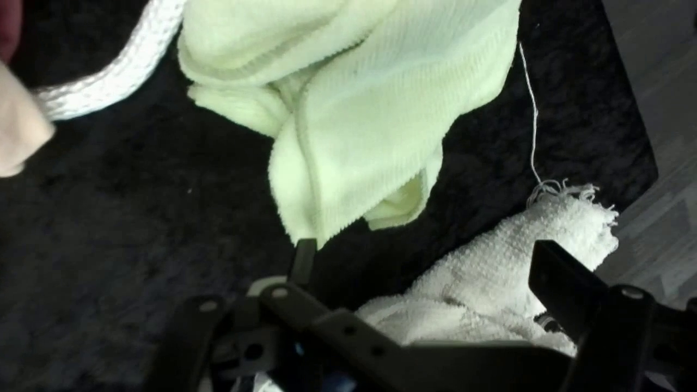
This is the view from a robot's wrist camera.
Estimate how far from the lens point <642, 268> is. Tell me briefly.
Point <642, 268> is at a depth of 184.9 cm.
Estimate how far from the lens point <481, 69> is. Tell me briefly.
Point <481, 69> is at a depth of 16.9 cm.
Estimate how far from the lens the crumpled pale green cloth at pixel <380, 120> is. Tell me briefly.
The crumpled pale green cloth at pixel <380, 120> is at a depth of 16.5 cm.
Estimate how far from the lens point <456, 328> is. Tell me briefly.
Point <456, 328> is at a depth of 25.0 cm.
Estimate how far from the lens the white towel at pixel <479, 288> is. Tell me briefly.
The white towel at pixel <479, 288> is at a depth of 24.8 cm.
